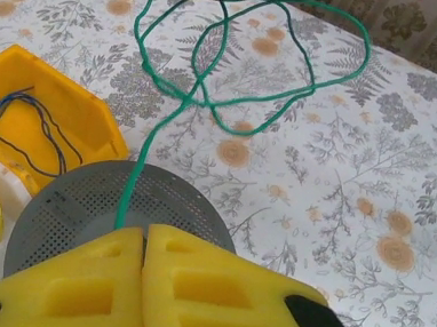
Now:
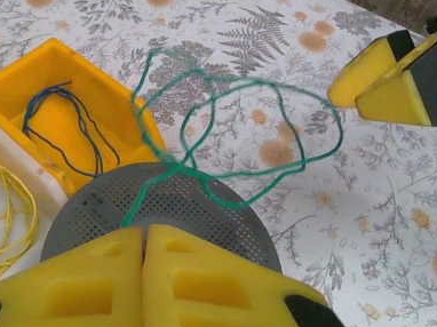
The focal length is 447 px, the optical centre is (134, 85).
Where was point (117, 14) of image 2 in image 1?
[78, 22]
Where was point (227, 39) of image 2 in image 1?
[184, 45]
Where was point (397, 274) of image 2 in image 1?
[345, 259]
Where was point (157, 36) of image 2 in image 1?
[117, 43]
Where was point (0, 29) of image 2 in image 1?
out of view
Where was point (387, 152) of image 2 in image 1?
[334, 147]
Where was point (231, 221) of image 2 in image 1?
[189, 213]
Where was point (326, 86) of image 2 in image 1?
[278, 87]
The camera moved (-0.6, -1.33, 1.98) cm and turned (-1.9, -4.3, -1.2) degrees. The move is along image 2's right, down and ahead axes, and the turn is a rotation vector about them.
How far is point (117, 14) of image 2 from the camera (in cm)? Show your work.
Same point in image 1: (78, 22)
Lens distortion: small
With the camera's turn undone = (78, 22) rotated by (1.9, 4.3, 1.2) degrees = (113, 6)
Disparity in y = 6 - 14 = -8 px, too small to triangulate
Depth by eye ~ 66.3 cm
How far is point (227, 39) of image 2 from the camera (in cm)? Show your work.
Same point in image 1: (184, 45)
Lens distortion: small
With the camera's turn undone = (184, 45) rotated by (1.9, 4.3, 1.2) degrees = (220, 31)
Disparity in y = 31 - 39 = -8 px, too small to triangulate
Depth by eye ~ 64.3 cm
